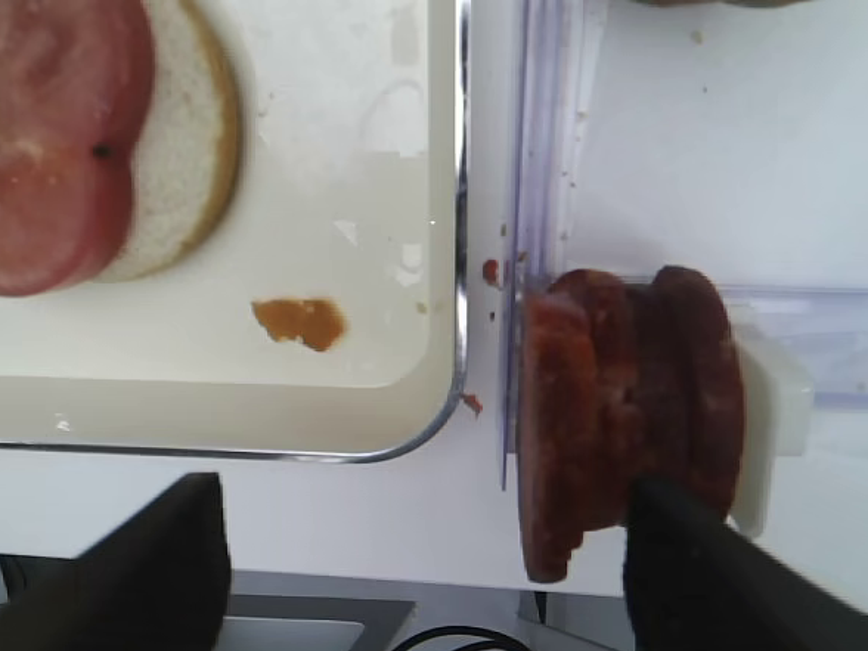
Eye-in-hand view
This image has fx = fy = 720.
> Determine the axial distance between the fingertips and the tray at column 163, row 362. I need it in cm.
Around 9.6 centimeters forward.
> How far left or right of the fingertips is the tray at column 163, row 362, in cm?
7.7 centimeters to the left, more or less.
